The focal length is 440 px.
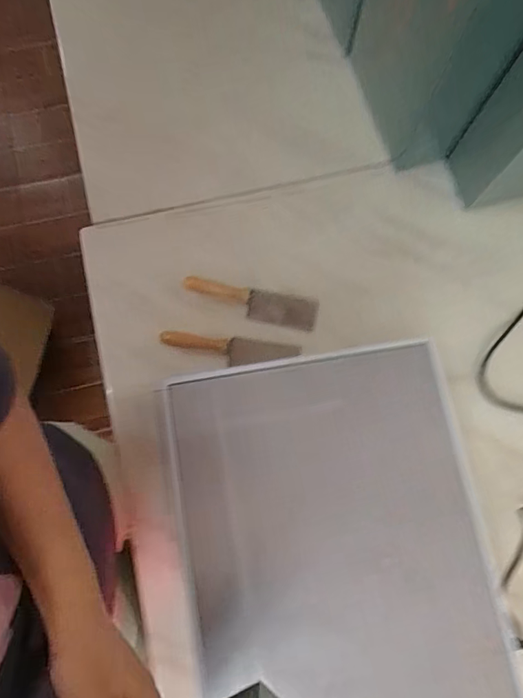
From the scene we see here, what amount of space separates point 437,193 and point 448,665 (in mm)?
625

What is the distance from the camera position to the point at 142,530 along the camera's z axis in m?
0.570

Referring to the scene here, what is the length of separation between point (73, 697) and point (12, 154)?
150.7 centimetres

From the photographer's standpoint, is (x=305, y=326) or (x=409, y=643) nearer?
(x=409, y=643)

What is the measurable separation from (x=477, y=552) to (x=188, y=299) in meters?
0.463

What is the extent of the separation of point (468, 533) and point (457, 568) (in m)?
0.038

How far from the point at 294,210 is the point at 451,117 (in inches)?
10.41

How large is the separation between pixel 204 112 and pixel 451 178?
39.5 cm

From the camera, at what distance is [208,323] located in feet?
2.083

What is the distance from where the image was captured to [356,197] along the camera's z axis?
0.705m

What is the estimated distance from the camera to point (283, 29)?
0.654 metres

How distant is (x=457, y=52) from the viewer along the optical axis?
1.866ft

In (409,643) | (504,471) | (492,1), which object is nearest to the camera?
(409,643)

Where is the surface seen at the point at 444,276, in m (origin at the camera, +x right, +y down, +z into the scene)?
(0.272, -0.108, 0.646)

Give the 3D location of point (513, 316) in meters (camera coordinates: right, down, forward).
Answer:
(0.373, -0.047, 0.644)

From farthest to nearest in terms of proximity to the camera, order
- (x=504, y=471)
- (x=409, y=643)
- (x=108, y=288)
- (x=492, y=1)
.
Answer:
(x=108, y=288), (x=504, y=471), (x=492, y=1), (x=409, y=643)

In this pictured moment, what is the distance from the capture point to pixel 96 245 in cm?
67.3

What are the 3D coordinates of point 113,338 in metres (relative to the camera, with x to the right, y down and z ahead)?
(-0.219, -0.016, 0.643)

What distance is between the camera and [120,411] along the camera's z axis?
23.81 inches

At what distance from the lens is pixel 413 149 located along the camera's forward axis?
0.689 meters

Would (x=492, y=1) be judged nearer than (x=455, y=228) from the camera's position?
Yes

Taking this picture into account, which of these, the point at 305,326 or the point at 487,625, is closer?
the point at 487,625

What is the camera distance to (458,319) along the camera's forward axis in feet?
2.072
